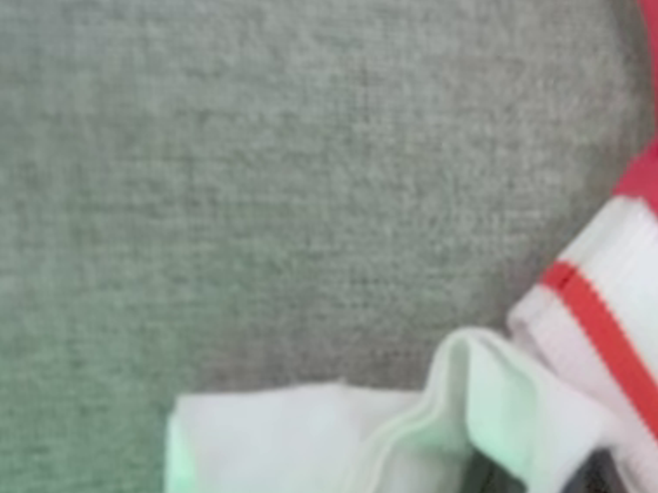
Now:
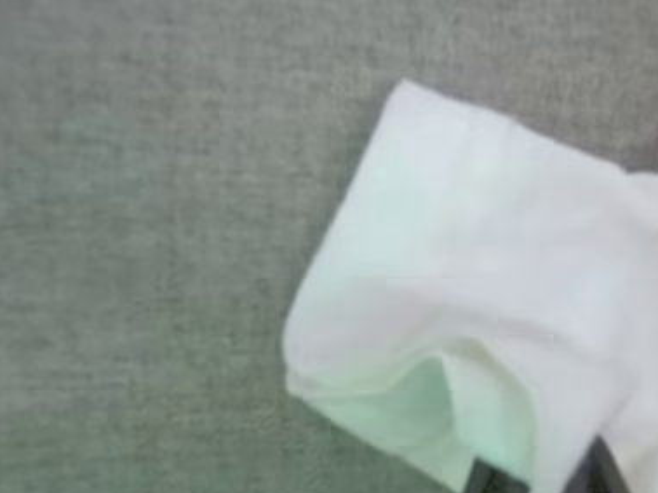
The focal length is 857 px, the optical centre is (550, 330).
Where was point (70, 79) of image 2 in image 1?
out of view
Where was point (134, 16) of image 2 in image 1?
out of view
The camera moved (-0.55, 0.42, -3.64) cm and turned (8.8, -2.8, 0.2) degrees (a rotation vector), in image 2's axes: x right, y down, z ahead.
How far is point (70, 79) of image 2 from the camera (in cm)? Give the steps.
Same point in image 1: out of view, so can't triangulate
Depth by eye ≈ 12.3 cm
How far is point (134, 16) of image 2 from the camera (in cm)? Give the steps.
Same point in image 1: out of view, so can't triangulate
Depth by eye ≈ 12.6 cm
